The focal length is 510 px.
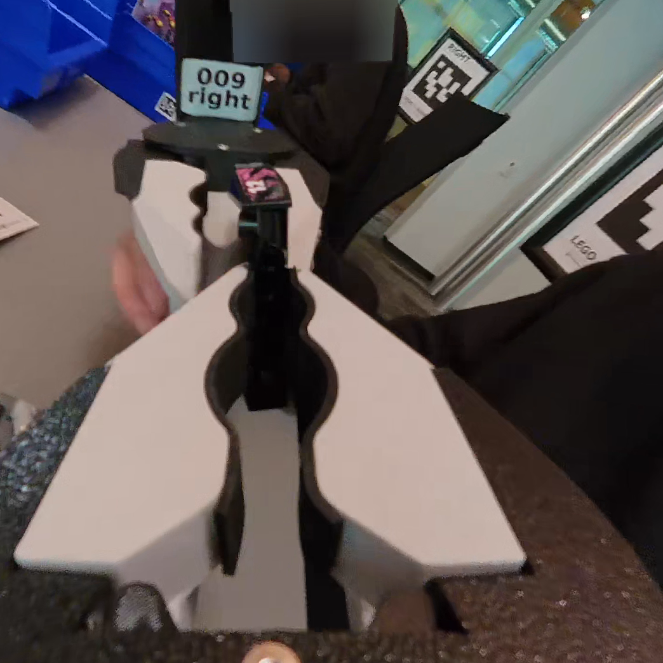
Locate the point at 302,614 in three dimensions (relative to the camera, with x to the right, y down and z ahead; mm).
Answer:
(-18, 153, 280)

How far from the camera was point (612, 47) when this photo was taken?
370.6cm

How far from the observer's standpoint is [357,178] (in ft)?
3.671

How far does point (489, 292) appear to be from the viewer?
4.073 m

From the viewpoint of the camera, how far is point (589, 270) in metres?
0.416

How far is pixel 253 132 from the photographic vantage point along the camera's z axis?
0.258 metres

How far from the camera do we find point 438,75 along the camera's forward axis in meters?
1.837

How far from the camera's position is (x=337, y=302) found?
0.385 feet

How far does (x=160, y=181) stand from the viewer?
0.193 m

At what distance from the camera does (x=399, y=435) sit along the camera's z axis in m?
0.085
